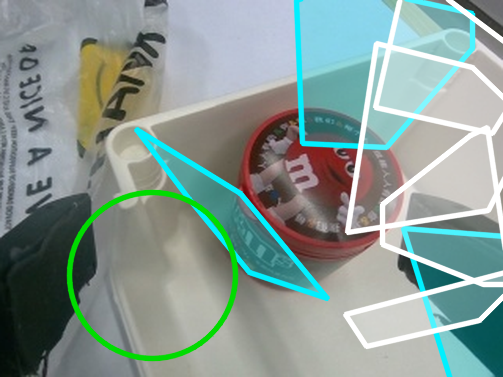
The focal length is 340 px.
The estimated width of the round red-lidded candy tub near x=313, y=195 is 60 mm.
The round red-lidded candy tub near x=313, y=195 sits 126 mm from the camera.
